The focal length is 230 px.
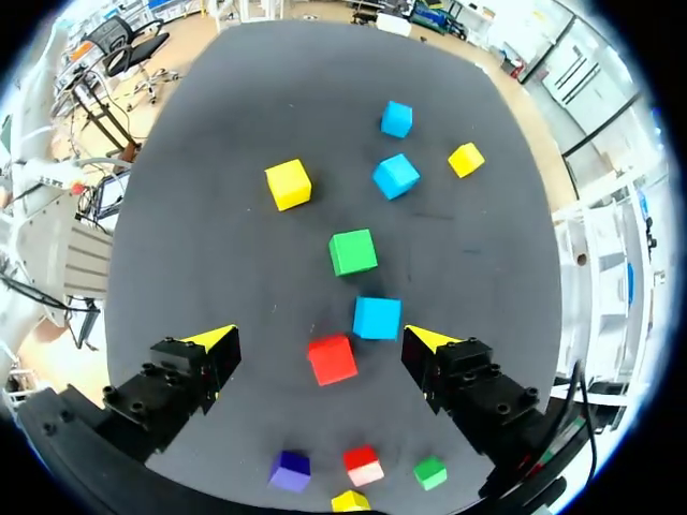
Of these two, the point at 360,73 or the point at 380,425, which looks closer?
the point at 380,425

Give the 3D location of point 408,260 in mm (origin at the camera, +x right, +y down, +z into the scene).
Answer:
(74, 9, 203)

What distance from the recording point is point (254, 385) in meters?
0.164

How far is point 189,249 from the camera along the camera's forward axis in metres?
0.185

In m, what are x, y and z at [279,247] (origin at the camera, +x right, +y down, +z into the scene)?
(-0.043, -0.002, 0.194)

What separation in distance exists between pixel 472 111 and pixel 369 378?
1.349 feet

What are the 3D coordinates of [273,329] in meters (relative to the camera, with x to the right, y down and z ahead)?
(-0.047, 0.067, 0.177)

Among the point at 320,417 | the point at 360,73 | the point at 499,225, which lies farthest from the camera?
the point at 360,73

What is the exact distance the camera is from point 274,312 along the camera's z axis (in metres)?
0.181

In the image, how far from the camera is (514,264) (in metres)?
0.215

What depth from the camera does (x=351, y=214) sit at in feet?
0.680

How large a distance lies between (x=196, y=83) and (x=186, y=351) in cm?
37.8

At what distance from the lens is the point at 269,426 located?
0.508ft

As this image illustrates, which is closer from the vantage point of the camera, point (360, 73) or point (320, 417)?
point (320, 417)

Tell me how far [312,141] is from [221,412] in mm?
289

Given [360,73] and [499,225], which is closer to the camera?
[499,225]

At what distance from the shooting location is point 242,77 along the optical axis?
242mm

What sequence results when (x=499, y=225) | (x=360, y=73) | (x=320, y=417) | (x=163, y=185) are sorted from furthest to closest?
(x=360, y=73) → (x=499, y=225) → (x=163, y=185) → (x=320, y=417)

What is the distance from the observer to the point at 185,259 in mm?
182

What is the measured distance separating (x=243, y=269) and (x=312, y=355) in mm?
93

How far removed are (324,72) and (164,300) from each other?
35.0cm

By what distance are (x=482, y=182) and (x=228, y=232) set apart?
0.301m

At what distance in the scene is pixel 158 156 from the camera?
0.203m
